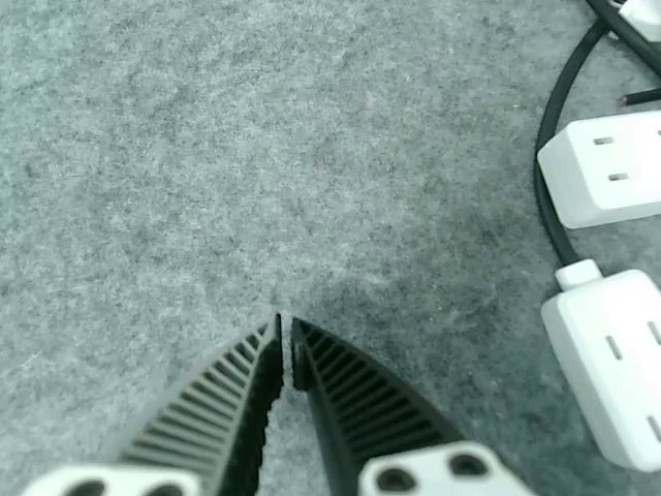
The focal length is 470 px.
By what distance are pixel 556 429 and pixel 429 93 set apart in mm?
115

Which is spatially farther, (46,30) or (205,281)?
(46,30)

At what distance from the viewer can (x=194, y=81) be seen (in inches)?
6.74

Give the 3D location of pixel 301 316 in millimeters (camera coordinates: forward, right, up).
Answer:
(147, -9, -21)

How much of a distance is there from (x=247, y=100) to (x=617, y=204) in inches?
4.83

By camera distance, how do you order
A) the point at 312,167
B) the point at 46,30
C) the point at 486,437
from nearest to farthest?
the point at 486,437 → the point at 312,167 → the point at 46,30

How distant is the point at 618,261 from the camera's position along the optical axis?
0.15m

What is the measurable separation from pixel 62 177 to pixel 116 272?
0.137 feet

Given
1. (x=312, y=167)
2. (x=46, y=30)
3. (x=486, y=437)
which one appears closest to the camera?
(x=486, y=437)

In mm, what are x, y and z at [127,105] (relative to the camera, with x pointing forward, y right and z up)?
(170, -73, 52)

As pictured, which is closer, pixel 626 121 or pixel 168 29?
pixel 626 121

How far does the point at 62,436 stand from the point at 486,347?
13.2cm

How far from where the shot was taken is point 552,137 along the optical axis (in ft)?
0.51

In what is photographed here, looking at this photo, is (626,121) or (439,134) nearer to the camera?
(626,121)

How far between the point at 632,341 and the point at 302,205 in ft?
0.34

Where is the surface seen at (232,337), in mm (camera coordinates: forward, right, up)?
(146, -30, -27)

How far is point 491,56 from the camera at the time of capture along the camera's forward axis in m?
0.17

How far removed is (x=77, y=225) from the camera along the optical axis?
0.524 ft

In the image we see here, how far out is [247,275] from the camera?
0.15 m

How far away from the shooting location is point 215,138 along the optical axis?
165 mm

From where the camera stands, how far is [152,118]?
0.17 metres

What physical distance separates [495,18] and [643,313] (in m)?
0.11

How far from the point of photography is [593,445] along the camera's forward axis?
133 millimetres
